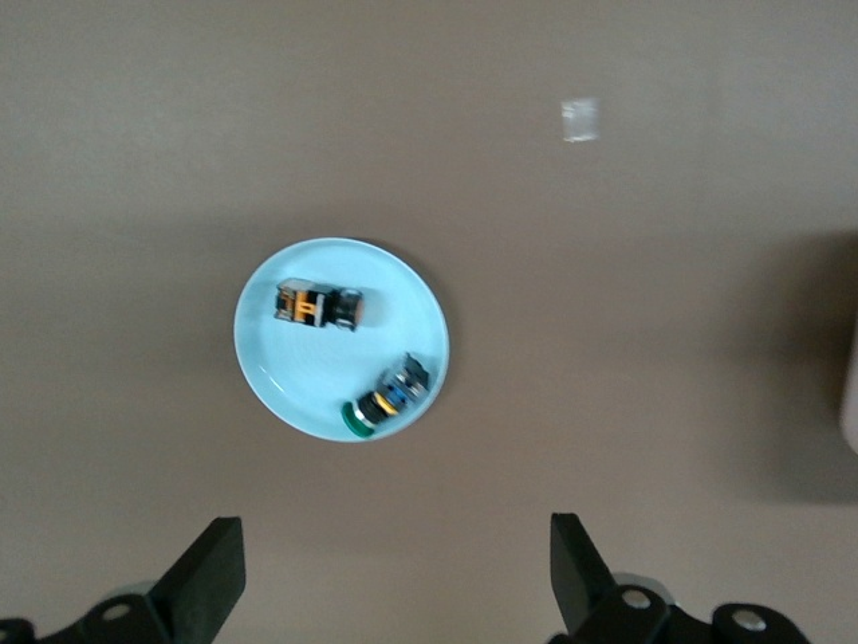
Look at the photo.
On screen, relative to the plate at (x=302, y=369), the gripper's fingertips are lower.
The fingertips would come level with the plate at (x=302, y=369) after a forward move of 30.8 cm.
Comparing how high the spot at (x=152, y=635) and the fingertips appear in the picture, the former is lower.
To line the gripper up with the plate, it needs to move 10.9 cm to the left.
